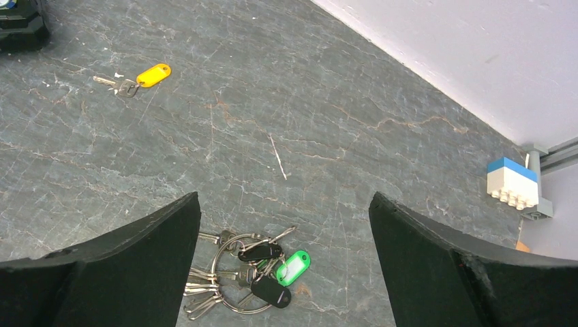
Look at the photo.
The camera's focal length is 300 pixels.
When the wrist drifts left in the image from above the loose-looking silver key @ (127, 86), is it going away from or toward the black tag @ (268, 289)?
Away from
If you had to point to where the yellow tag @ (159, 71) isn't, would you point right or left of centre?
Right
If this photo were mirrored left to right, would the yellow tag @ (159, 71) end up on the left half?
No
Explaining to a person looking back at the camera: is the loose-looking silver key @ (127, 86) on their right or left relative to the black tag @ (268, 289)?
Right
